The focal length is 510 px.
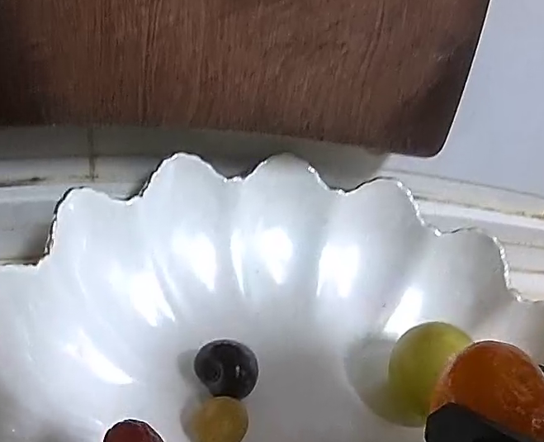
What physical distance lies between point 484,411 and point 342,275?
0.156 m

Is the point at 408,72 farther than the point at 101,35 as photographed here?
Yes

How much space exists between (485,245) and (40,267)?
22.9 cm

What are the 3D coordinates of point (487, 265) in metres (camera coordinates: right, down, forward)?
(0.122, 0.018, 0.268)

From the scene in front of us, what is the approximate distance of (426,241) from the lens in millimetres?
284

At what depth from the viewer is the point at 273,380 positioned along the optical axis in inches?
9.32

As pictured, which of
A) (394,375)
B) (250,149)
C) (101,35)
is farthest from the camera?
(250,149)

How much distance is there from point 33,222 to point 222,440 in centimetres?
16.5

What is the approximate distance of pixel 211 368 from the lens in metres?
0.209

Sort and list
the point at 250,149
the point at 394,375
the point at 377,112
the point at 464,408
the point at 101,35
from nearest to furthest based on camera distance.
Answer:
the point at 464,408
the point at 101,35
the point at 394,375
the point at 377,112
the point at 250,149

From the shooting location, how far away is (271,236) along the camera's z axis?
0.282 metres

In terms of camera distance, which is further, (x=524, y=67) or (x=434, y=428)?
(x=524, y=67)

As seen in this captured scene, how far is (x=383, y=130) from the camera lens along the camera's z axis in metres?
0.258

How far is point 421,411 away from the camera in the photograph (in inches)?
8.58

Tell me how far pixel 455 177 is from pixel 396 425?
0.179 m

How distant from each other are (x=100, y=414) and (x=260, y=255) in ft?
0.409

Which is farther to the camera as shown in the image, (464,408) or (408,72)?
(408,72)

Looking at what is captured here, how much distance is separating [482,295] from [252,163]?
14.9cm

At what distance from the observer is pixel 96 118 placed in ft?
0.727

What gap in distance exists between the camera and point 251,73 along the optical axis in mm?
228

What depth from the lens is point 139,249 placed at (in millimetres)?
235

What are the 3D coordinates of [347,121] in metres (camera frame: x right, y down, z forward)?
(0.039, -0.050, 0.251)

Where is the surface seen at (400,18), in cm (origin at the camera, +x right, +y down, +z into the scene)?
(6.5, -9.7, 22.4)
